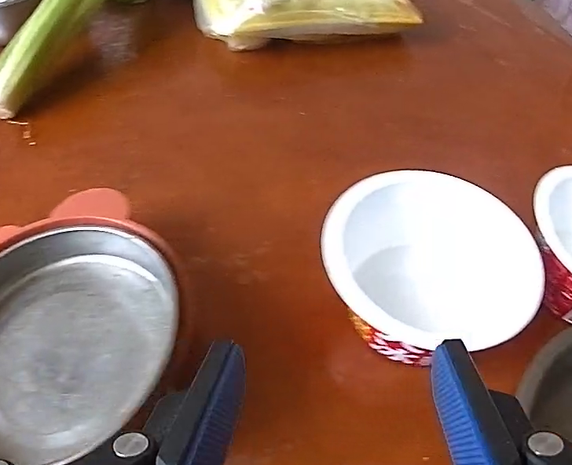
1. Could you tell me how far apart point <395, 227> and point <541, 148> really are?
Around 19.5 cm.
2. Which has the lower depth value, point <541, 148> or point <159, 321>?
Point <159, 321> sits closer.
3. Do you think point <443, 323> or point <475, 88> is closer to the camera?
Point <443, 323> is closer.
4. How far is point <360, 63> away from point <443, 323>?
Best guess: 27.8 cm.
